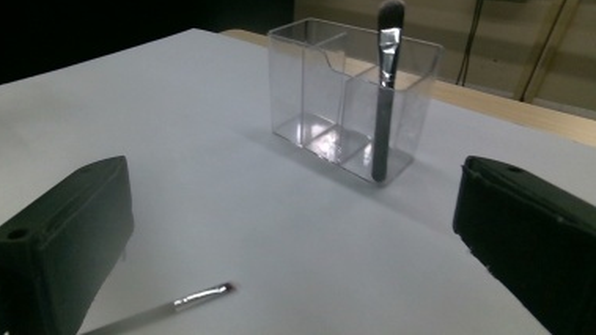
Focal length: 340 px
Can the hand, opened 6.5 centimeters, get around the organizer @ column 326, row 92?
No.

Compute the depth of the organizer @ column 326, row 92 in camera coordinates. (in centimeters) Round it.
27 centimeters.

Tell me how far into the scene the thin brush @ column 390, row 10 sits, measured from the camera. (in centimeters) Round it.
26 centimeters.

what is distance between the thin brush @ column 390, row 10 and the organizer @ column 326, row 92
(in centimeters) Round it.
8 centimeters.

